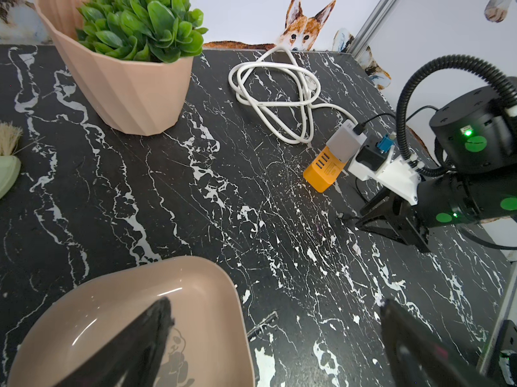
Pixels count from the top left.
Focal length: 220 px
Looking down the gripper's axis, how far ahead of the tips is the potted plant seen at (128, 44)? Approx. 17.7 centimetres.
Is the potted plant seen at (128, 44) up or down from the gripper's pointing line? Up.
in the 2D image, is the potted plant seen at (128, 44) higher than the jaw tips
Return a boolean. True.
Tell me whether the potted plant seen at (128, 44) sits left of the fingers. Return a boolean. True
